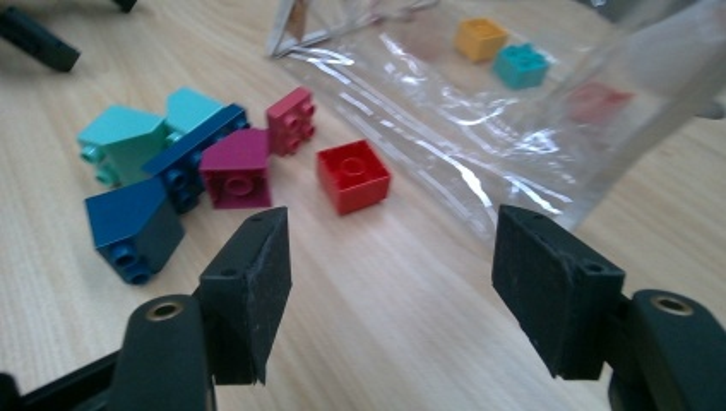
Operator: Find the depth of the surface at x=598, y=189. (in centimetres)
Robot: Close to 18.0 centimetres.
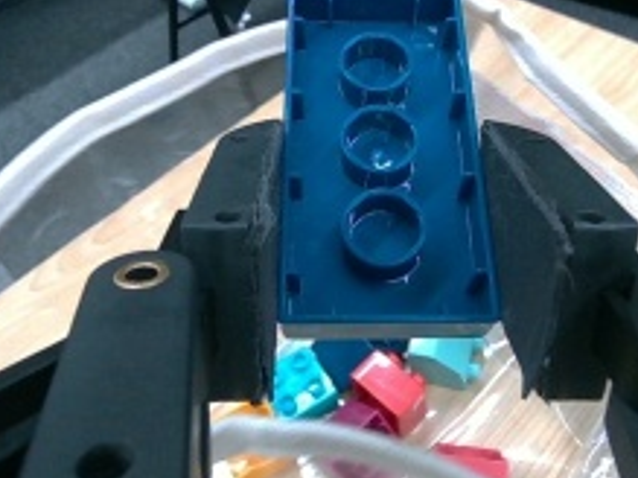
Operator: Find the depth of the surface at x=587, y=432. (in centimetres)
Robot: Close to 30.6 centimetres.
